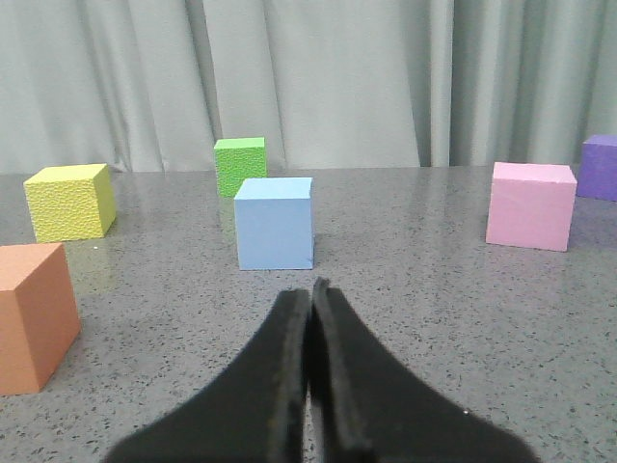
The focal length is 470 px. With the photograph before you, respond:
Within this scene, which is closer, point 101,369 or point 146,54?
point 101,369

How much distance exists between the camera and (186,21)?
0.66m

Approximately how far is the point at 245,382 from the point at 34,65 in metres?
0.76

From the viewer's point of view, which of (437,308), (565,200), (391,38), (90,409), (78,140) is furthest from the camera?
(78,140)

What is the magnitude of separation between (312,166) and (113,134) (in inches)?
11.98

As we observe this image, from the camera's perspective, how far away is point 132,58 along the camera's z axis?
687 millimetres

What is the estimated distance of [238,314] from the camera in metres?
0.32

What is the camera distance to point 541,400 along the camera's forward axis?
0.23 metres

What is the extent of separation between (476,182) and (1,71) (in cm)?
68.8

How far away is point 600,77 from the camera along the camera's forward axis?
26.58 inches

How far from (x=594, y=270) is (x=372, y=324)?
189 mm

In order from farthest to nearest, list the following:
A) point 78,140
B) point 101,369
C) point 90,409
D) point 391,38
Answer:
point 78,140, point 391,38, point 101,369, point 90,409

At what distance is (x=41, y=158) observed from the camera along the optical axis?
0.73 metres

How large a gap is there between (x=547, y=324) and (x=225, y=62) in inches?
20.33

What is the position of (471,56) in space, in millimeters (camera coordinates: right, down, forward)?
(230, -217, 672)

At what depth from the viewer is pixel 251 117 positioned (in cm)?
67.6

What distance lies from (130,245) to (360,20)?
1.385ft

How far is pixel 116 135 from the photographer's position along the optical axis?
2.361 feet

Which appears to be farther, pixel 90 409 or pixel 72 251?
pixel 72 251

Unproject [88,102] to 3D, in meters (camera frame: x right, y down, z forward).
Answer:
(-0.323, -0.157, 0.697)

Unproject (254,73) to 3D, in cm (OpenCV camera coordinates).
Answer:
(-7.5, -18.8, 65.5)

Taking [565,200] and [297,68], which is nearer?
[565,200]

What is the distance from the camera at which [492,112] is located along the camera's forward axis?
0.68 m
